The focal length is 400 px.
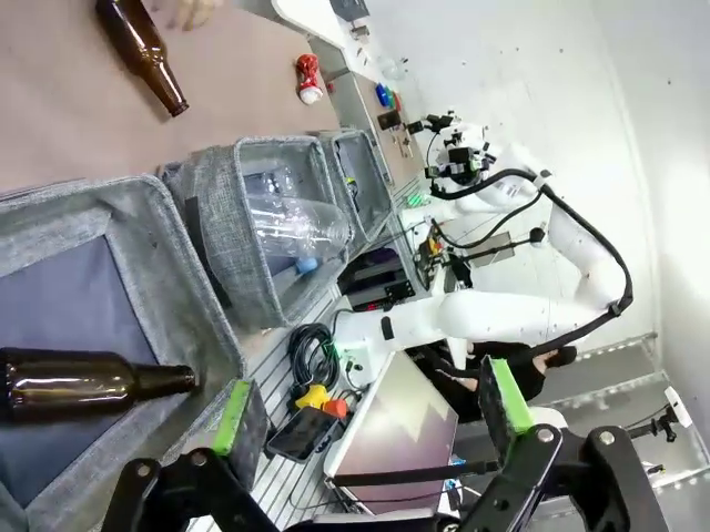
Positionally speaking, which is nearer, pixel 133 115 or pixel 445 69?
pixel 133 115

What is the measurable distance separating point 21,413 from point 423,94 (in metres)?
3.30

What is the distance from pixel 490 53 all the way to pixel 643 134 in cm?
145.3

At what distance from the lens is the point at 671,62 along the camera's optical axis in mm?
1909

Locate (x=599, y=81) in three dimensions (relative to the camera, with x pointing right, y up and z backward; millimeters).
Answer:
(1981, 1552, -2595)

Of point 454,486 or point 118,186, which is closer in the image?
point 118,186

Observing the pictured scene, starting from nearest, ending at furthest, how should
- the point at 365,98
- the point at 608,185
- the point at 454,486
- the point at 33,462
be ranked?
the point at 33,462, the point at 454,486, the point at 365,98, the point at 608,185

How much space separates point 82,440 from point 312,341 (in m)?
0.64

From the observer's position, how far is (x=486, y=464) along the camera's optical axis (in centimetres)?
56.2

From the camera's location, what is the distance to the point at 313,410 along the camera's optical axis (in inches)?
28.51

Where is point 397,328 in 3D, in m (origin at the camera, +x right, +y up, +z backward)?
(0.099, -0.135, -0.948)

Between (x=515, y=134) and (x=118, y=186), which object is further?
(x=515, y=134)

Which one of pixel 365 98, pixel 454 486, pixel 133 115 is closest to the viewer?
pixel 133 115

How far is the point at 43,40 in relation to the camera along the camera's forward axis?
0.28 m

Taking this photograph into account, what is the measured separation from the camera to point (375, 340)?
0.96m

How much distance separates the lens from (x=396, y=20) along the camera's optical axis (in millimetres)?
2843

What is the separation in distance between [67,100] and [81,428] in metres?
0.32

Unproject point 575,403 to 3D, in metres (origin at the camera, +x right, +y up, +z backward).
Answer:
(1.919, -1.158, -3.039)

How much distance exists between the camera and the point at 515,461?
83mm

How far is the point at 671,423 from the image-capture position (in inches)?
17.67

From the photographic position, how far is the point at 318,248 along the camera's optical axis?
0.63 m

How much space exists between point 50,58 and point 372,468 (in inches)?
38.04

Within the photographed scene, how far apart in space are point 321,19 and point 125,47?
3.471 ft
